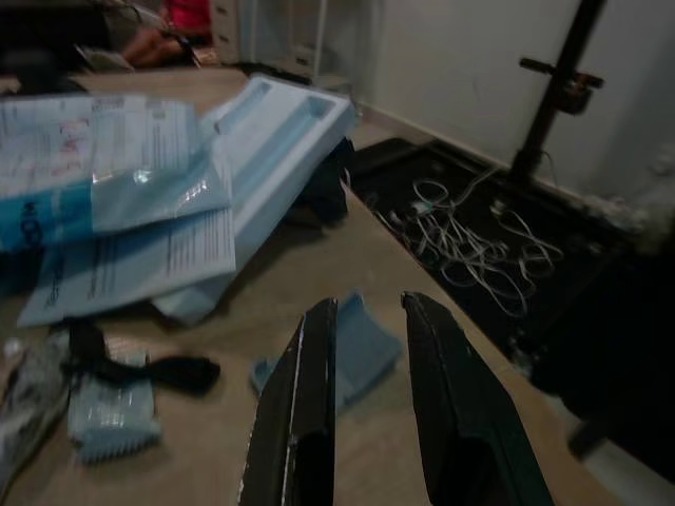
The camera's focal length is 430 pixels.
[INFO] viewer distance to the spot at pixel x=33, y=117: 29.5 centimetres.
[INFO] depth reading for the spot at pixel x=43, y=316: 25.9 centimetres.
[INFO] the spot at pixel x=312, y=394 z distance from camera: 7.4 centimetres.
